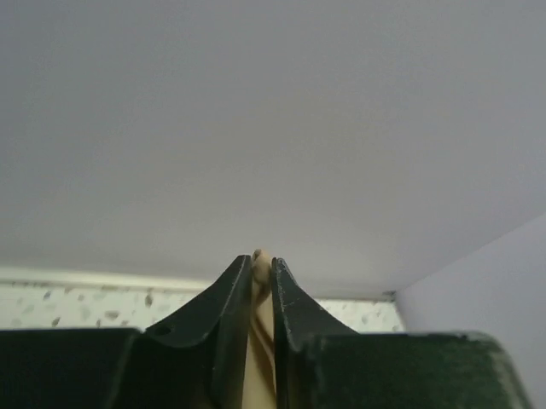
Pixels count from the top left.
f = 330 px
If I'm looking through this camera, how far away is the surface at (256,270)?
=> Around 144 mm.
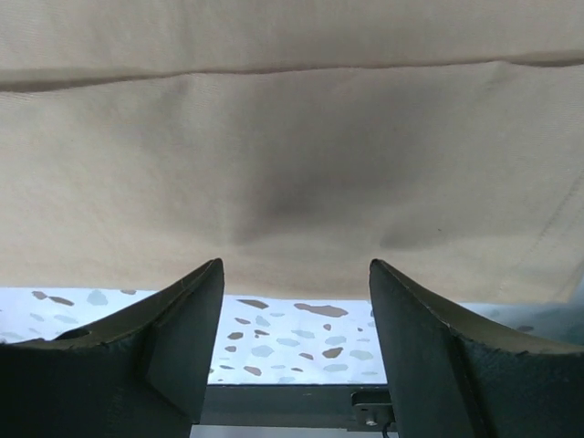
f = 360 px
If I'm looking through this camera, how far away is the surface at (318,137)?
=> Around 120 mm.
